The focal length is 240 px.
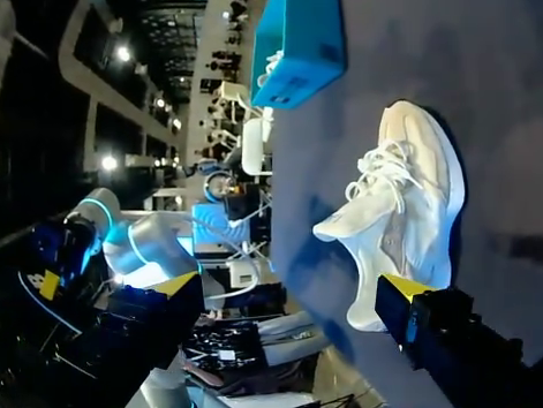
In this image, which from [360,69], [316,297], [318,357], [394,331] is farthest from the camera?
[318,357]

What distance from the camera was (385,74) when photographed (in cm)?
32.8

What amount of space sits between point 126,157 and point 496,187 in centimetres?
767.4

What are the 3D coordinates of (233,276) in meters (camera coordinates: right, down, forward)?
(-0.781, 1.461, 4.734)

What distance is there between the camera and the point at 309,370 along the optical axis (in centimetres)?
239.3

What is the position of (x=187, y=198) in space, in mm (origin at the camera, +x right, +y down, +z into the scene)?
(-2244, -117, 6196)

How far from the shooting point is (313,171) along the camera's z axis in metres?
0.639

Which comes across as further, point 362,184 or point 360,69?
point 360,69

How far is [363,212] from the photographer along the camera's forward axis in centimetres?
21.3

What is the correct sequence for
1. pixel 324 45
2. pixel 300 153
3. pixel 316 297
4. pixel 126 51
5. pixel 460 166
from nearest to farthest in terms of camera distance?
pixel 460 166 < pixel 324 45 < pixel 316 297 < pixel 300 153 < pixel 126 51

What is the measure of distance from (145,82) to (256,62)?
757.6cm

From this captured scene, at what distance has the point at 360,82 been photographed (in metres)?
0.402

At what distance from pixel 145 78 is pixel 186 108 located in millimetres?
1817

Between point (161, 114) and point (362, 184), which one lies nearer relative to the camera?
point (362, 184)

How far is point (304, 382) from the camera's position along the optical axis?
7.947 feet

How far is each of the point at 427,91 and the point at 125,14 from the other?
8298 millimetres

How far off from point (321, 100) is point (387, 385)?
25.82 inches

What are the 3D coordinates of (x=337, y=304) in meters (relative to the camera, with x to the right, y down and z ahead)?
(0.148, 0.236, 0.515)

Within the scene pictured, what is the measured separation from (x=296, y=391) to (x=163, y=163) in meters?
6.693

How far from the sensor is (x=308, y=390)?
2.464 m

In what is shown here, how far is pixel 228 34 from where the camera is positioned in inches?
228.14

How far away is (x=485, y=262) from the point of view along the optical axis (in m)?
0.182

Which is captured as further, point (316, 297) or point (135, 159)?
point (135, 159)
